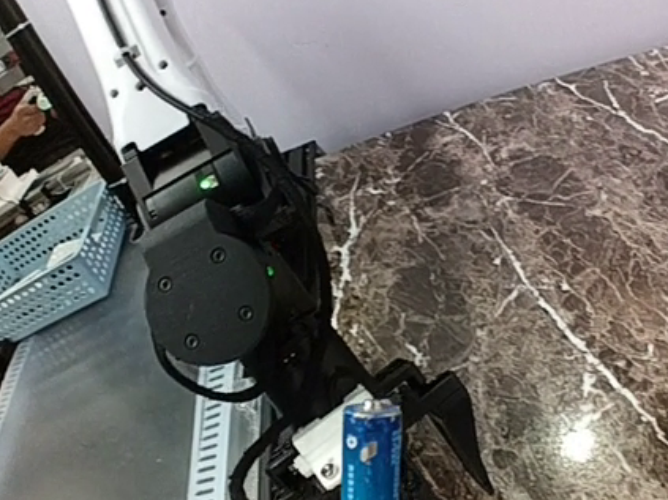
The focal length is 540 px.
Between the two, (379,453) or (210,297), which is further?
(210,297)

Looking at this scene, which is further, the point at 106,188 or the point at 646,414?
the point at 106,188

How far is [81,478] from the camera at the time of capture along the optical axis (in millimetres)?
468

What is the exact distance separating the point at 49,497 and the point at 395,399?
412 mm

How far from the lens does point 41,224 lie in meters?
0.810

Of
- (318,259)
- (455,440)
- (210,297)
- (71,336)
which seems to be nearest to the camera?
(210,297)

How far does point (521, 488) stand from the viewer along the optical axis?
1.026 feet

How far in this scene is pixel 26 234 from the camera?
2.666 feet

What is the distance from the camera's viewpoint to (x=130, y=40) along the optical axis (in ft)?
0.990

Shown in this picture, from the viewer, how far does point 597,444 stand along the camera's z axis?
31.2 cm

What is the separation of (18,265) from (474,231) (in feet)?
2.490

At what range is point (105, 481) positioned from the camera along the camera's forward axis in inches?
17.79

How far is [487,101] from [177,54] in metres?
0.490

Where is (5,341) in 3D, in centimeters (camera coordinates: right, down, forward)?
(-50.0, 12.9, 71.1)

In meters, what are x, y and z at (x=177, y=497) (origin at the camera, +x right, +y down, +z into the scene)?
(-0.134, 0.205, 0.409)

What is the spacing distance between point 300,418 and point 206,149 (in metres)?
0.161

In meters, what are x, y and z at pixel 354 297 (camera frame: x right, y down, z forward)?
(0.019, 0.045, 0.511)

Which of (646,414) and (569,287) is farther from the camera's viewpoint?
(569,287)

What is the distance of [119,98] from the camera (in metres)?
0.301

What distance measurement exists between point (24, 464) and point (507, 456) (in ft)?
1.702

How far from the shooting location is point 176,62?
1.000ft

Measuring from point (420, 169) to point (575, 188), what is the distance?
18.9cm

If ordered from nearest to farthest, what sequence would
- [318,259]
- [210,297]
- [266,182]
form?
[210,297] < [266,182] < [318,259]
